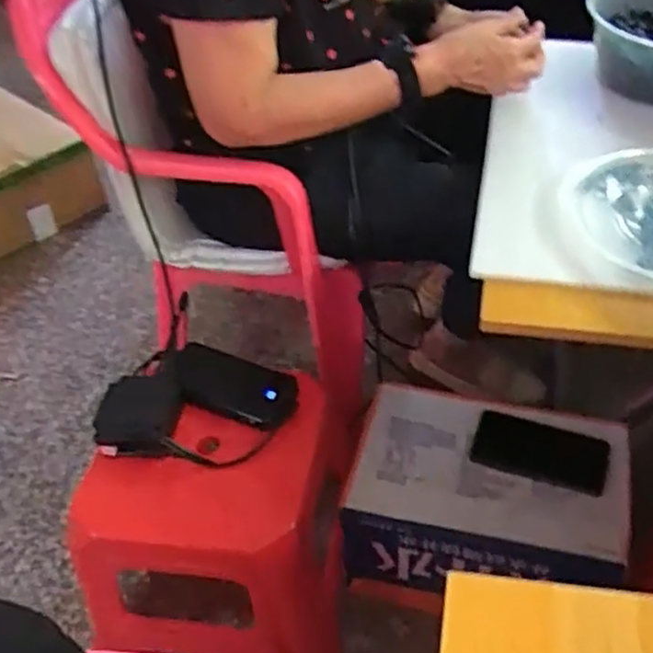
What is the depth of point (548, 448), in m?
0.907
